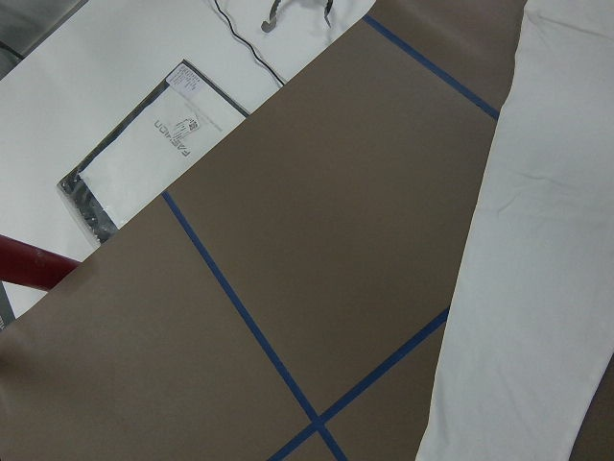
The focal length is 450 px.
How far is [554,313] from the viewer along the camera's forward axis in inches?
18.31

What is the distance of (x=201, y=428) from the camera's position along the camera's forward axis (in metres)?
0.543

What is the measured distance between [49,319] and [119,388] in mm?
173

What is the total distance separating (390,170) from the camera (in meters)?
0.575

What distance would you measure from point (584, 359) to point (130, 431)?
0.534 meters

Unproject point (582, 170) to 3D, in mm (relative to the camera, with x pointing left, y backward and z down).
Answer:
(-311, -502, -71)

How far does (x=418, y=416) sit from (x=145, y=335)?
369 millimetres

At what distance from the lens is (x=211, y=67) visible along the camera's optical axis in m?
0.875

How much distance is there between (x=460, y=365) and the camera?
0.477m

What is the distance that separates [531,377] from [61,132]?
96.9cm

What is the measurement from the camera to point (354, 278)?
1.787 ft

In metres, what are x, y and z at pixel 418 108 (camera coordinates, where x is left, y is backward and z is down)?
(-0.147, -0.591, -0.165)

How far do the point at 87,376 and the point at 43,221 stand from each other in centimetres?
40.9

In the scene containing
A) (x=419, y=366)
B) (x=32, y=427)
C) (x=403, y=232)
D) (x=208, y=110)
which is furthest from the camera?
(x=208, y=110)

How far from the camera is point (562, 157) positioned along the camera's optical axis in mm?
513

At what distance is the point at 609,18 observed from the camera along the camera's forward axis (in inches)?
21.58

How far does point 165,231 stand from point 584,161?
0.549 m

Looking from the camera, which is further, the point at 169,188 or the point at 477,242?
the point at 169,188

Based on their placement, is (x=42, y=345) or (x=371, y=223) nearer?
(x=371, y=223)

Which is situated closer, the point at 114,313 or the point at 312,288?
the point at 312,288

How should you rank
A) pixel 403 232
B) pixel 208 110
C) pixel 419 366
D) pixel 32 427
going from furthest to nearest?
pixel 208 110, pixel 32 427, pixel 403 232, pixel 419 366

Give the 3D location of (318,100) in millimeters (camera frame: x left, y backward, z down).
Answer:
(-15, -646, -192)

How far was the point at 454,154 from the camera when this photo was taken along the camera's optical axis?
555mm
